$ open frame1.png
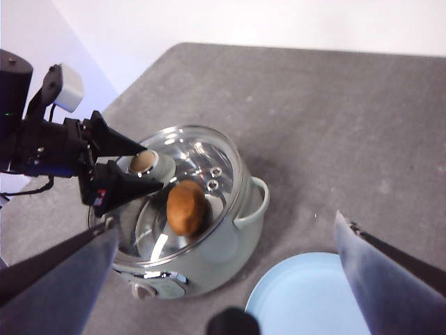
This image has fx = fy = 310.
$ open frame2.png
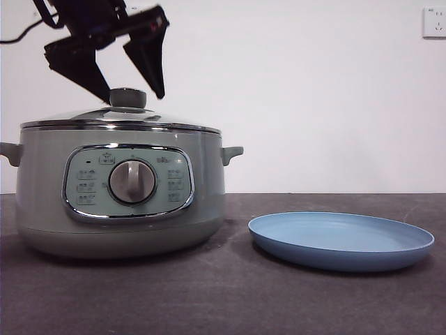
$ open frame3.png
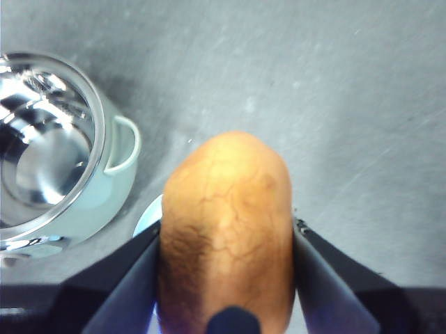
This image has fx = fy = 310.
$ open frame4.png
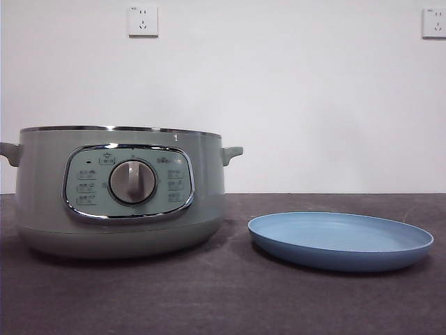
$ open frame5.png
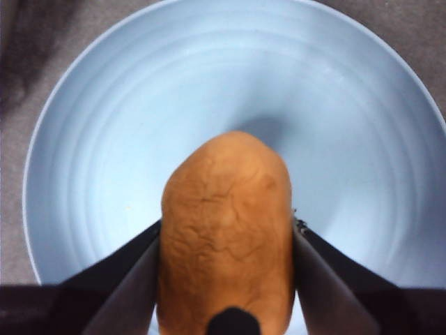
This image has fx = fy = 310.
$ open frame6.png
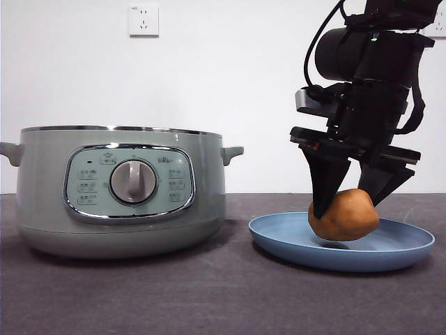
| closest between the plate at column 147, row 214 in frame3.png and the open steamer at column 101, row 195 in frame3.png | The open steamer |
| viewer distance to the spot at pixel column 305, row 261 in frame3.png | 10 cm |
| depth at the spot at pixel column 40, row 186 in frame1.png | 77 cm |
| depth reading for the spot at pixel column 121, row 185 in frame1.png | 38 cm |
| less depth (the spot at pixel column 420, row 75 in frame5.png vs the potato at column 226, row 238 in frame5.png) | The potato at column 226, row 238 in frame5.png |
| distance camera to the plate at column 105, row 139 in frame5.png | 17 cm |
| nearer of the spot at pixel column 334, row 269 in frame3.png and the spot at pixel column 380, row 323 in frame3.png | The spot at pixel column 380, row 323 in frame3.png |
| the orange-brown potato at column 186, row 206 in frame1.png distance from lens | 46 cm |
